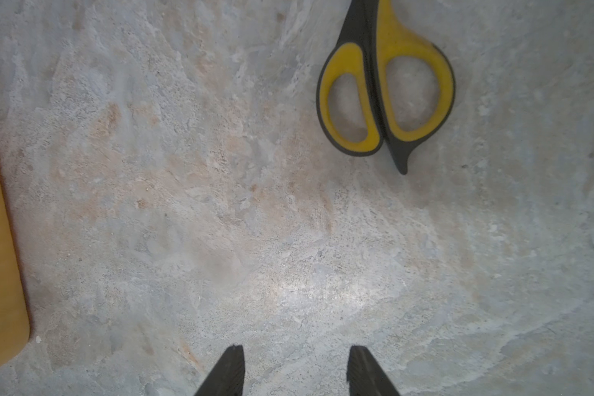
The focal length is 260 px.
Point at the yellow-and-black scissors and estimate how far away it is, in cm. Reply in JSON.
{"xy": [374, 39], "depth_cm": 12.8}
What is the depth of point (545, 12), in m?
0.120
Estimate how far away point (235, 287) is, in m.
0.192
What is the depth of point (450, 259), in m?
0.152
